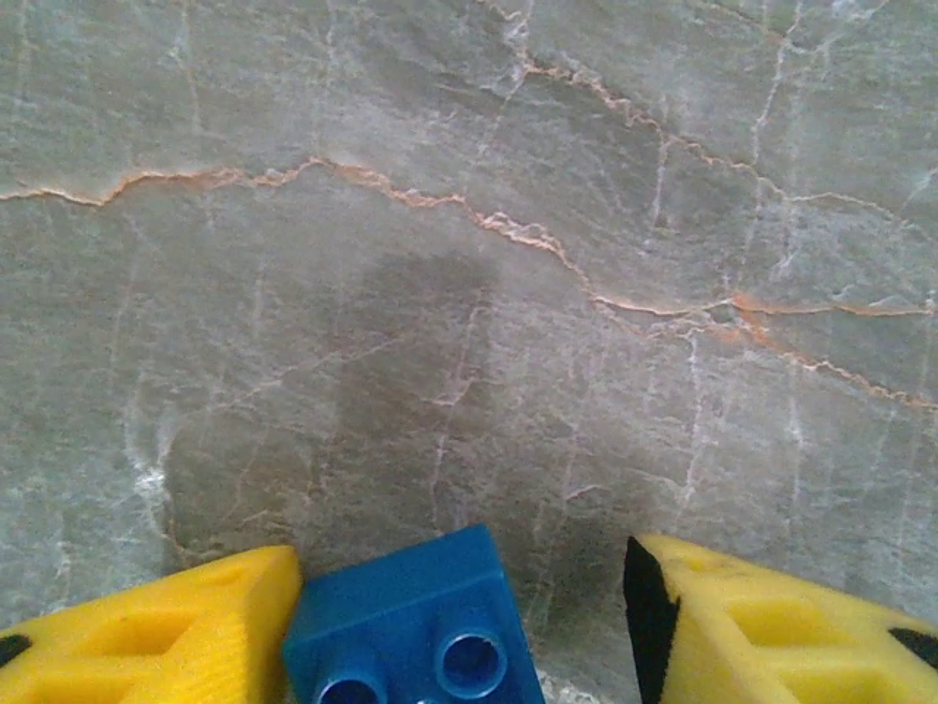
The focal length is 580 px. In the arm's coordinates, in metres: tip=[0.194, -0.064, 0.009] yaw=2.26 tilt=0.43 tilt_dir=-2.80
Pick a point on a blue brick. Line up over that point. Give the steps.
Blue brick: at (397, 624)
Where the gripper would land: (469, 566)
Error right in the image ≈ -0.011 m
Error up in the image ≈ 0.000 m
Image right, in the arm's axes = (cos(yaw), sin(yaw)) = (cos(2.26), sin(2.26)) = (-0.636, 0.772)
Image up, in the arm's axes = (-sin(yaw), cos(yaw)) = (-0.772, -0.636)
Move = error right * image right + error up * image up = -0.011 * (-0.636, 0.772) + 0.000 * (-0.772, -0.636) = (0.007, -0.008) m
Target = tip + move = (0.194, -0.064) + (0.007, -0.008) = (0.201, -0.072) m
Length of the move = sqrt(0.007^2 + (-0.008)^2) = 0.011 m
Lined up before the move (within 0.02 m)? 0.011 < 0.02, so yes
